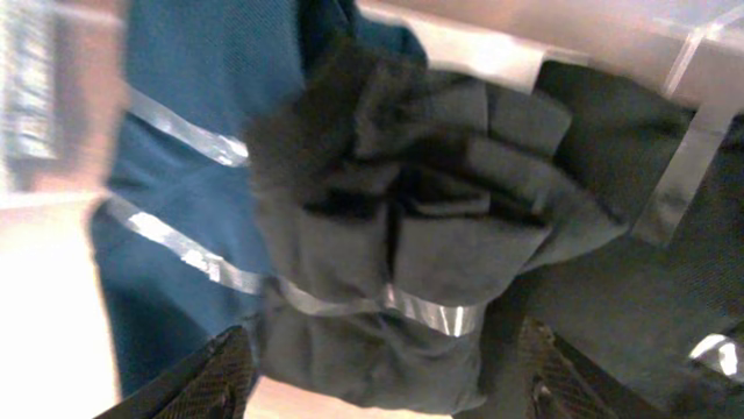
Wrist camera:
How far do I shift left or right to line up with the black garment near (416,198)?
1.7 centimeters right

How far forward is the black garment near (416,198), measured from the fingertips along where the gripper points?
5.6 centimeters

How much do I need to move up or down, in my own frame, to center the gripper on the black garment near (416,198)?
1.7 centimeters up

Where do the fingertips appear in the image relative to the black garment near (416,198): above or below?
below

